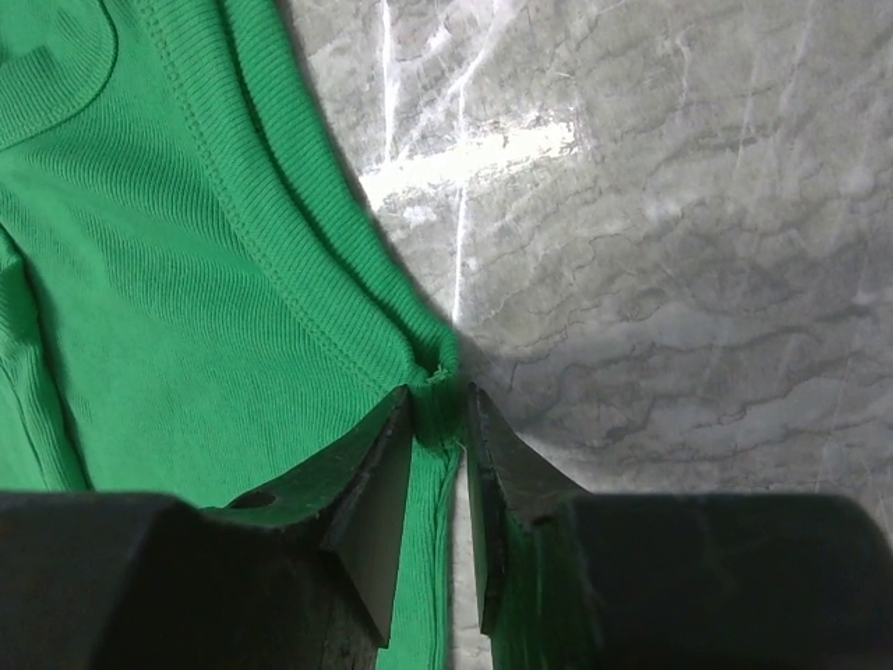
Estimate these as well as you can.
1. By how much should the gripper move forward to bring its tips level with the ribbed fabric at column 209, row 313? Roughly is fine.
4 cm.
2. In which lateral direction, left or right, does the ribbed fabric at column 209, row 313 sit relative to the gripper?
Left.
